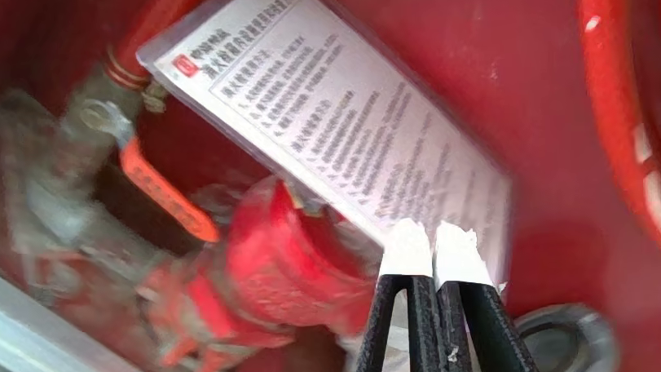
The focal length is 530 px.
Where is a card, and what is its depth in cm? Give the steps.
Position in the image: (332, 105)
Opposite edges: (203, 4), (505, 259)
Size in pixels = sqrt((505 - 203)^2 + (259 - 4)^2) = 395 px
Actual size: about 18.7 cm
Distance from the camera = focal length * actual size / size in pixels = 530 * 18.7 / 395 = 25.1 cm
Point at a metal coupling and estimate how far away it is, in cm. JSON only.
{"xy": [566, 359], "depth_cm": 38.3}
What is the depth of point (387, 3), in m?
0.317
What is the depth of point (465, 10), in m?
0.307
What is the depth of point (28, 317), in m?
0.362
